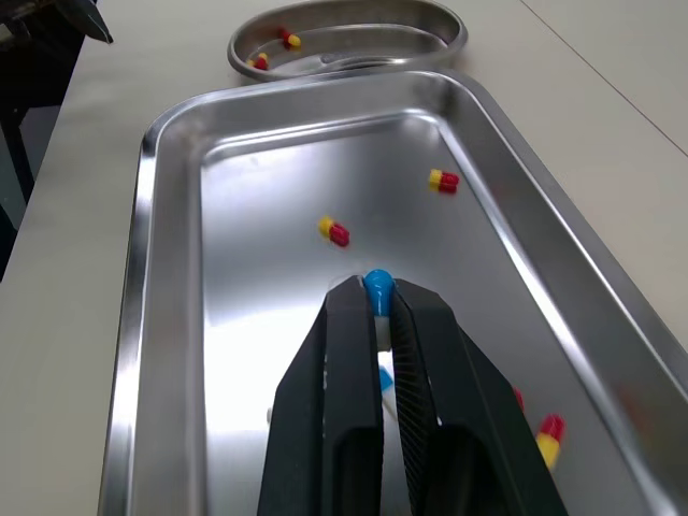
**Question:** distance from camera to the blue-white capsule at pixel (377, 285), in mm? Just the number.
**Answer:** 96

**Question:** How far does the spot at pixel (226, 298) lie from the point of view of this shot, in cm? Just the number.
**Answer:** 21.0

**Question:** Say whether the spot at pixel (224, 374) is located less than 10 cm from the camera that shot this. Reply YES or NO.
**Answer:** NO.

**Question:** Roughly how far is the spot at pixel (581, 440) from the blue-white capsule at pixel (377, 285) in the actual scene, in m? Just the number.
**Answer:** 0.129

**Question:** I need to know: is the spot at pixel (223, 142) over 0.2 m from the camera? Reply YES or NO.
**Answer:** YES.

